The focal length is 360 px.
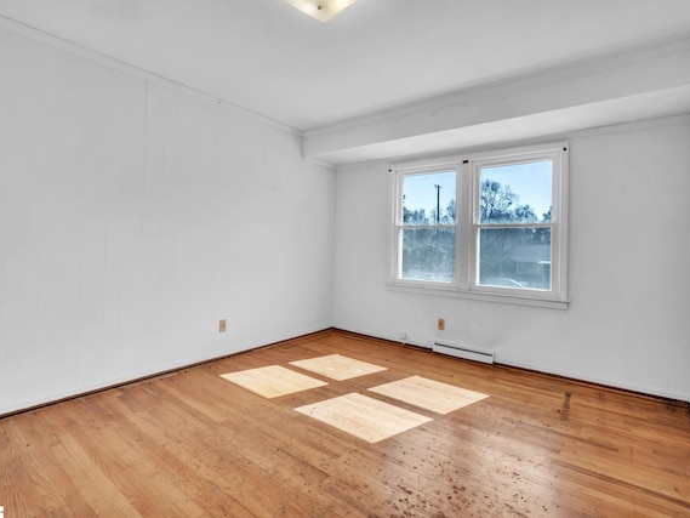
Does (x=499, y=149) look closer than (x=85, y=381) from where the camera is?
No

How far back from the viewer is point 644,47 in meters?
2.35

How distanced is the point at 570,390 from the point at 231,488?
8.93 ft

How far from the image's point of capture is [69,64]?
8.70 ft

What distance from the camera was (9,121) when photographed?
242 centimetres

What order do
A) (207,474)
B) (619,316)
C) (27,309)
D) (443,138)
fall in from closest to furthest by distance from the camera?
1. (207,474)
2. (27,309)
3. (619,316)
4. (443,138)

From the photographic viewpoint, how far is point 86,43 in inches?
104

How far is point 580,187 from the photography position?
3.18 metres

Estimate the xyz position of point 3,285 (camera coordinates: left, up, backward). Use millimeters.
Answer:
(2204, -172, -2405)

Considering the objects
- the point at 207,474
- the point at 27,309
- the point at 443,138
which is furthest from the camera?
the point at 443,138

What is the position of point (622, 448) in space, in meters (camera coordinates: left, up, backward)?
(-1.63, -1.11, -2.07)

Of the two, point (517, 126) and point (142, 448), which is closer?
point (142, 448)

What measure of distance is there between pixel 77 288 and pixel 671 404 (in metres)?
4.54

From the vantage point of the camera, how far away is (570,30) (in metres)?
2.23

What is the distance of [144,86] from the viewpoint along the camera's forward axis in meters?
3.05

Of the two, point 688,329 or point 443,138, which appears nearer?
point 688,329

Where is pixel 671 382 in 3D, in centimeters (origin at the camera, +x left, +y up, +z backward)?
(-258, -98, -277)

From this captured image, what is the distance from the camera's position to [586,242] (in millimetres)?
3152

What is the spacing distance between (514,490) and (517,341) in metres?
2.02

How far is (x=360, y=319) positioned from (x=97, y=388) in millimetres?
2858

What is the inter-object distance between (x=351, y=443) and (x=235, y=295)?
85.6 inches

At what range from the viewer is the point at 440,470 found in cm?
187

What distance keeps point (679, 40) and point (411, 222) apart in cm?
270
